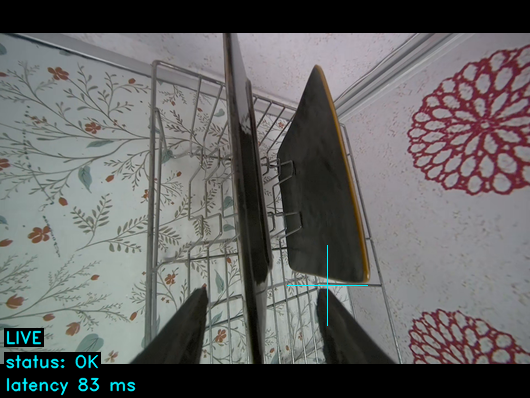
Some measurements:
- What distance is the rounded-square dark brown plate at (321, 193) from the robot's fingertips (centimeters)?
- 14.3 centimeters
